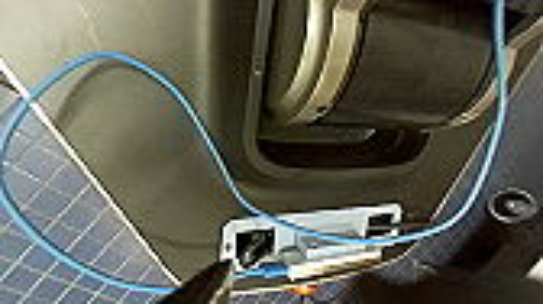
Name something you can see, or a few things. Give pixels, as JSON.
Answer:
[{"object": "blue cable", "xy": [176, 92]}]

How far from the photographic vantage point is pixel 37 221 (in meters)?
0.503

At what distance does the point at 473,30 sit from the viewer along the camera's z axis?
0.197m

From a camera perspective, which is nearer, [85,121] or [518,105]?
[85,121]

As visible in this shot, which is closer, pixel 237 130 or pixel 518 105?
pixel 237 130

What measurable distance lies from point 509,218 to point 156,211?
120.1cm

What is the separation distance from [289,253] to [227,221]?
7.2 cm

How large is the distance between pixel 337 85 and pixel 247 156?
0.335 ft

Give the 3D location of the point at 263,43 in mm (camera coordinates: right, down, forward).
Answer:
(-3, -82, 204)

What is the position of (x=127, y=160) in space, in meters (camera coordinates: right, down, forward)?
(-0.106, 0.000, 0.219)

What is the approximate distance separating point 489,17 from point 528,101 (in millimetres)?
1060

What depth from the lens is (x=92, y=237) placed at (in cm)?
55.0

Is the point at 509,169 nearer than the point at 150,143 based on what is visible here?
No

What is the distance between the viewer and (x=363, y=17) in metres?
0.165

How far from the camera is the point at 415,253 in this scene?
39.31 inches

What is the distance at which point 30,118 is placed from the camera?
1.491ft

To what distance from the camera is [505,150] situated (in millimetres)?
1014

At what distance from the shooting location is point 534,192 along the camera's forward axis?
3.923 ft
